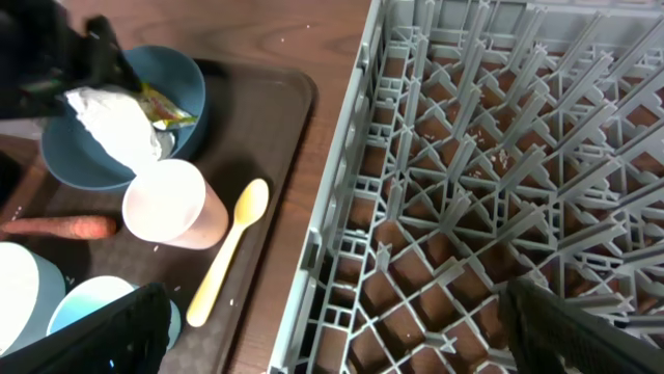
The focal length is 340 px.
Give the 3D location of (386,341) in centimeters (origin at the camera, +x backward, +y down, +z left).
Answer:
(-30.3, 14.1, -5.2)

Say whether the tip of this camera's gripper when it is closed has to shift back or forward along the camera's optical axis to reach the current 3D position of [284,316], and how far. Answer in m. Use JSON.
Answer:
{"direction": "forward", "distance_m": 0.137}

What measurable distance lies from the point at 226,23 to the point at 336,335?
0.454 metres

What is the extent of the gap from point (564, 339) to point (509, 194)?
0.293 meters

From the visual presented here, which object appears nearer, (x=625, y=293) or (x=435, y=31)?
(x=625, y=293)

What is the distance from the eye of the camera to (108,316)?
0.236 ft

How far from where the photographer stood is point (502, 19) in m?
0.388

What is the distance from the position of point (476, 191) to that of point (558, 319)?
0.290 meters

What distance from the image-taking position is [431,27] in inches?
16.20

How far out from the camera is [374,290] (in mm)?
319

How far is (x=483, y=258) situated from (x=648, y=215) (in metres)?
0.151

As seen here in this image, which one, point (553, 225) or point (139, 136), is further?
point (139, 136)

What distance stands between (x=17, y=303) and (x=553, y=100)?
1.901 ft

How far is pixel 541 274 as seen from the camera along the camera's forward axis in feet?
0.952

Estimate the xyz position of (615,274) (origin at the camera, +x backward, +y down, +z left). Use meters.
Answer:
(-0.290, 0.078, -0.250)

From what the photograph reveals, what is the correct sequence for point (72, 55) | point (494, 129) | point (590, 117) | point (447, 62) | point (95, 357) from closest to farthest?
point (95, 357) → point (72, 55) → point (590, 117) → point (494, 129) → point (447, 62)

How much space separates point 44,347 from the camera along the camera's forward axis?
0.197ft

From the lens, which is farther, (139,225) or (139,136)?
(139,136)

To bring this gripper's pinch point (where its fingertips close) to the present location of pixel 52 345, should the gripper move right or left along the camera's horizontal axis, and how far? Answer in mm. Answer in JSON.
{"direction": "left", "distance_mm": 50}

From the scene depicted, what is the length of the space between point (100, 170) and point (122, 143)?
0.194ft

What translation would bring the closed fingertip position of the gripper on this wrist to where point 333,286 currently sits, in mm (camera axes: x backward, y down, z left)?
(-223, 60, -5)

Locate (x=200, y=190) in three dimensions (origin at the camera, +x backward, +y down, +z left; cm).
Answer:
(-29.8, 0.5, 11.4)

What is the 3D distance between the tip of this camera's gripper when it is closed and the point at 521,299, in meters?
0.050

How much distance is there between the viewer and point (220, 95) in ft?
1.459

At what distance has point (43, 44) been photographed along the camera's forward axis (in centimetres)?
26.4

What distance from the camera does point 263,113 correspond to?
0.423 metres

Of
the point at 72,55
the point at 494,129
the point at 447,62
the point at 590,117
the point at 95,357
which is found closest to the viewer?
the point at 95,357
